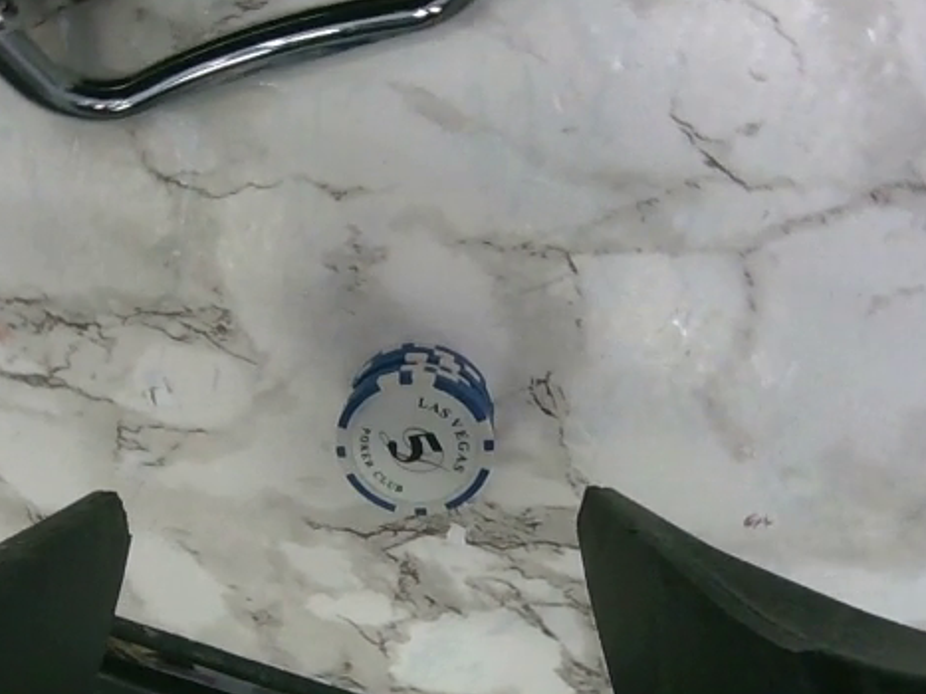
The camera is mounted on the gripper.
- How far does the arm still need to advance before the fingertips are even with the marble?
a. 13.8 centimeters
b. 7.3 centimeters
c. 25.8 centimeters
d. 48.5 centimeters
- b
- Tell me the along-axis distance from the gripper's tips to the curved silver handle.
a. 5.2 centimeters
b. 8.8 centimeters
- b
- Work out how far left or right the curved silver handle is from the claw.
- left by 0.5 centimeters
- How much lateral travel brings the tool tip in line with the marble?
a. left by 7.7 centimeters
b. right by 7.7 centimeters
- b
